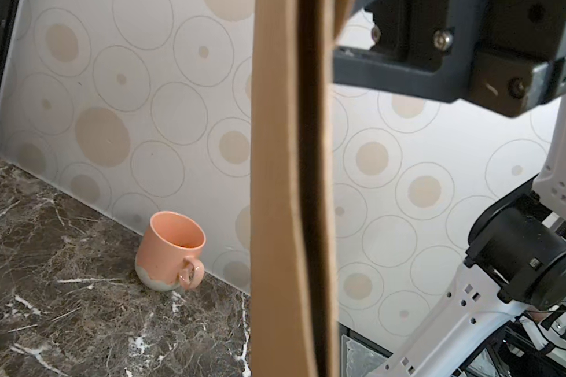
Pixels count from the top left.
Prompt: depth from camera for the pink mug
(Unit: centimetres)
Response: 59.1

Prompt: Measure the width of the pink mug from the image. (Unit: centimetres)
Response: 9.7

